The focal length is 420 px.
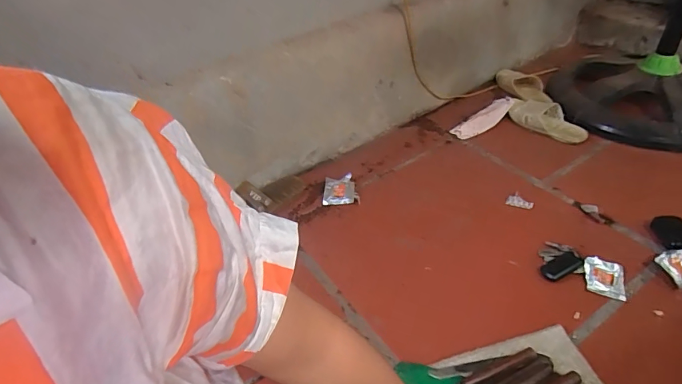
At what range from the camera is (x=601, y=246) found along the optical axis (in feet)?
2.50

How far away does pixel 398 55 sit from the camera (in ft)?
3.47

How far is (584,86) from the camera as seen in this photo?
1121mm

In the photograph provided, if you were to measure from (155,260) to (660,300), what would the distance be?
30.58 inches

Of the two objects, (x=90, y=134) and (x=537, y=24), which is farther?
(x=537, y=24)

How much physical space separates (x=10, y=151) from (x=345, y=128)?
914mm

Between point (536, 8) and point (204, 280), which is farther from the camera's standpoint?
point (536, 8)

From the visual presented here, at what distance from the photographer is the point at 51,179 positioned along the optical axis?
150mm

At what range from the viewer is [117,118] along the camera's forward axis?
6.99 inches

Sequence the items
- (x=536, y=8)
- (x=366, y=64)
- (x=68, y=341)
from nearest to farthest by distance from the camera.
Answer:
(x=68, y=341) < (x=366, y=64) < (x=536, y=8)

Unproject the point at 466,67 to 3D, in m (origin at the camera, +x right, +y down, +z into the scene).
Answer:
(0.350, -0.348, 1.180)

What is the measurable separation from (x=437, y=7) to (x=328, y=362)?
963 millimetres

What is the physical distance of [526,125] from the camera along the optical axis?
3.400 feet

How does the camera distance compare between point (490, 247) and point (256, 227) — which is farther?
point (490, 247)

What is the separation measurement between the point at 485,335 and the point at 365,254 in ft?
0.84

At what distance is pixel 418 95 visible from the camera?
1119mm

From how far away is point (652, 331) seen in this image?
0.64 metres

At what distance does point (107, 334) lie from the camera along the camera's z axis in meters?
0.15

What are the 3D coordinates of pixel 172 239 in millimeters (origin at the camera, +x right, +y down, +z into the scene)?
(-74, 21, 186)

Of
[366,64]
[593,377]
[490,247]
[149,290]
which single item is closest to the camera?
[149,290]

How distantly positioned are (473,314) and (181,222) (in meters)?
0.60

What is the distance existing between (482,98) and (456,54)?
0.15 metres

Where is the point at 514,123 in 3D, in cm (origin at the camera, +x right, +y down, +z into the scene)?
(43.1, -17.1, 105.3)
